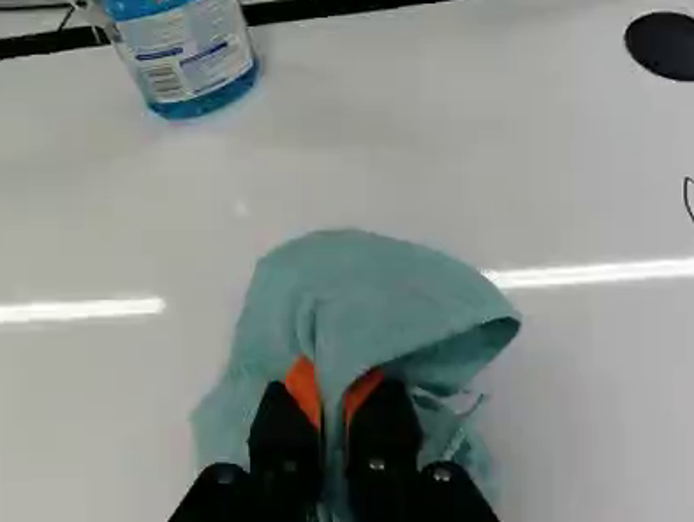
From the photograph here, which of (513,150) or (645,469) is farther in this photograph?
(513,150)

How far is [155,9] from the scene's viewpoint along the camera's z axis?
31.4 cm

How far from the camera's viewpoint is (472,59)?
0.417 m

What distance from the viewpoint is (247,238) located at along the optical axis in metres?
0.339

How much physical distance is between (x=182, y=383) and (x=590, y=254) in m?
0.313

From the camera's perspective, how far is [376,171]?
1.194ft

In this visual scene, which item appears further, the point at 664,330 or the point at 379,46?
the point at 379,46

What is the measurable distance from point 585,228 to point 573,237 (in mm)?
13

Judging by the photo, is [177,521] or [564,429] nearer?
[177,521]

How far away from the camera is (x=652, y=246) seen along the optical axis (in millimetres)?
323

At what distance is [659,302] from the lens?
0.302m

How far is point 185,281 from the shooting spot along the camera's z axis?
32.3 cm

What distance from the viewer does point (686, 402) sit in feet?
0.885

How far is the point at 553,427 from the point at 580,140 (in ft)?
0.787

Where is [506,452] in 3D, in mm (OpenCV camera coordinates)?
(100, 120, 259)

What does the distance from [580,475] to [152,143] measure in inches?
16.61

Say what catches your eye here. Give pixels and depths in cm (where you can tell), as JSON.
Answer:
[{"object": "spray bottle", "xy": [175, 14], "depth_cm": 32.2}, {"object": "towel", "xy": [365, 290]}]

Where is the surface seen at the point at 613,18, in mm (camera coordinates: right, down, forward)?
(257, -232, 433)
